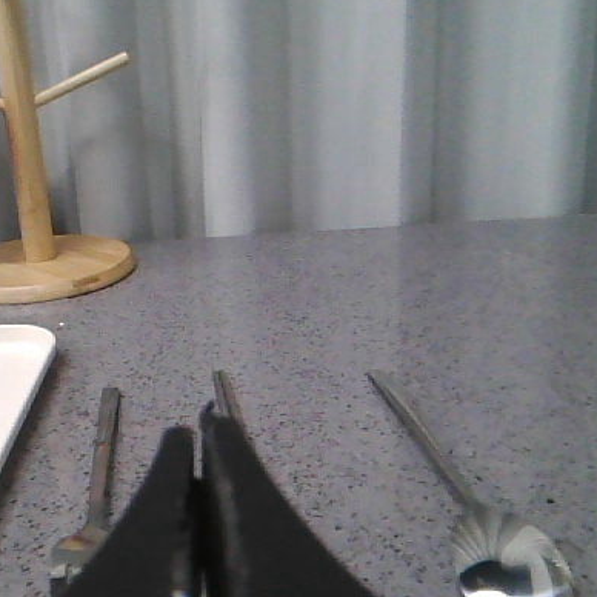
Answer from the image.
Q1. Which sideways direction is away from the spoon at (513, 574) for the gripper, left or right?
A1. Left.

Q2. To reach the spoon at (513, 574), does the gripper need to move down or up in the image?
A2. Down.

